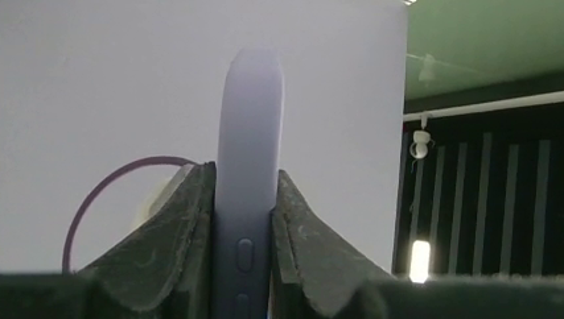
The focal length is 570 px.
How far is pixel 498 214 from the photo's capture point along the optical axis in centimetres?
246.4

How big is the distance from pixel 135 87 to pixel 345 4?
0.415 metres

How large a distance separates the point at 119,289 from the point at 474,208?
2663mm

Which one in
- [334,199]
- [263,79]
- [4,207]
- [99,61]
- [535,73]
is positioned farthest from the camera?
[535,73]

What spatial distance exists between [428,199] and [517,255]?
605mm

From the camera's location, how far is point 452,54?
2142 millimetres

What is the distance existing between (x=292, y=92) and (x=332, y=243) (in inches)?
35.45

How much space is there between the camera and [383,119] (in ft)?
3.434

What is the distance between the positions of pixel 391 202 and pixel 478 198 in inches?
65.28

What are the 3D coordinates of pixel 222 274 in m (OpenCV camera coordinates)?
(-0.012, 0.022, 0.111)

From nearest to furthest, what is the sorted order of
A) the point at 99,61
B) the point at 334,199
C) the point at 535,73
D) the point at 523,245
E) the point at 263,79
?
the point at 263,79 → the point at 99,61 → the point at 334,199 → the point at 535,73 → the point at 523,245

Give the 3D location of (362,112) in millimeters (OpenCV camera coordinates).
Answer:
(144, -86, 1032)

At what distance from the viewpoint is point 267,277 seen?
112mm

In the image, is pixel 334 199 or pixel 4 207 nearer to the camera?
pixel 4 207

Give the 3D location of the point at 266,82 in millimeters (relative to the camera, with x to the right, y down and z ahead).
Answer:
(-3, -15, 112)

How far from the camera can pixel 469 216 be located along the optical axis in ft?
8.582

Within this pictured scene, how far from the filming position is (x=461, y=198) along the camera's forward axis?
8.757ft

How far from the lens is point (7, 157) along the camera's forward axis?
816mm

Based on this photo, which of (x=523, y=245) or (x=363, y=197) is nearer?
(x=363, y=197)

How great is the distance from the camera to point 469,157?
2.663m

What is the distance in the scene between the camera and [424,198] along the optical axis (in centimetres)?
291.4

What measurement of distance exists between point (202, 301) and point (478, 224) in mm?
2604

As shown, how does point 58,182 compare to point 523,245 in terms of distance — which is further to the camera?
point 523,245
